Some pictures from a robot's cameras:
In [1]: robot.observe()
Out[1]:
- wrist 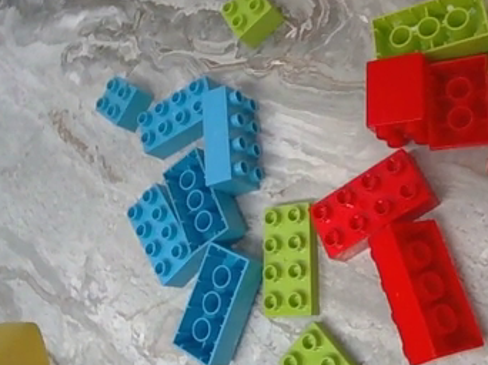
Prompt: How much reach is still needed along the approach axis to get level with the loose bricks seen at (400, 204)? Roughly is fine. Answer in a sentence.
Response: Ignoring sideways offset, the loose bricks seen at (400, 204) are ahead of the fingertips along the gripper's pointing direction by 17cm.

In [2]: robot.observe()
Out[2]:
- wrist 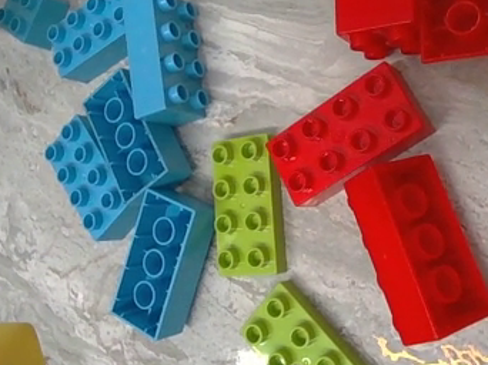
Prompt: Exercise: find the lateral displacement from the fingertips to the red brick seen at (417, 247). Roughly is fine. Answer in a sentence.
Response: The left-right offset of the red brick seen at (417, 247) with respect to the end effector is 4cm right.

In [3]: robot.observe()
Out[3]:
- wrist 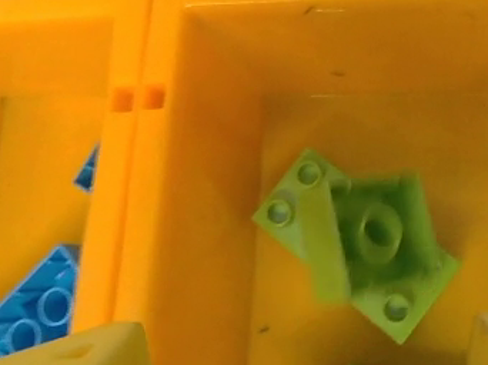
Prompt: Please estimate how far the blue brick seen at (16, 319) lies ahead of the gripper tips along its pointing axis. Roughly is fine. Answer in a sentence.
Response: The approach depth from the fingertips to the blue brick seen at (16, 319) is about 8cm.

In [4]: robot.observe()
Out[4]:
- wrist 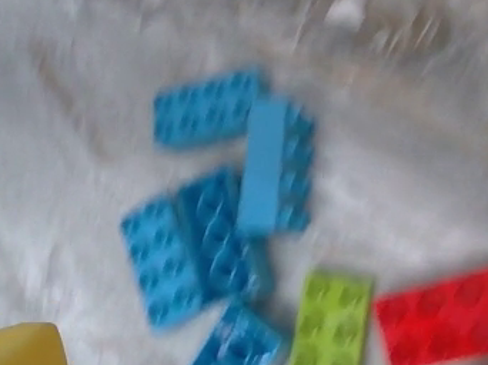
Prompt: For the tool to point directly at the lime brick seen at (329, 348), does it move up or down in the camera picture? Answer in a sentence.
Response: Judging by the wrist camera, the tool tip reaches alignment with the lime brick seen at (329, 348) by moving down.

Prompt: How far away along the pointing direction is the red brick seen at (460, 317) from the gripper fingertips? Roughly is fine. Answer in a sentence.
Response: The gripper's remaining advance to be level with the red brick seen at (460, 317) is 10cm.

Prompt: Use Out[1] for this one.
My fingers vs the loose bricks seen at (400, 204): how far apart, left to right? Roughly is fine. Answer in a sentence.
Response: The left-right offset of the loose bricks seen at (400, 204) with respect to the end effector is 5cm right.

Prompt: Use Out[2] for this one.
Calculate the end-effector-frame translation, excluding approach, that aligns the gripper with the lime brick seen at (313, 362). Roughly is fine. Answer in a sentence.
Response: To point right at the lime brick seen at (313, 362), I need to shift 0cm right and 11cm down.

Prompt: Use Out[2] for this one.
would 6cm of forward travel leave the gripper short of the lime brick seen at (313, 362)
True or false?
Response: true

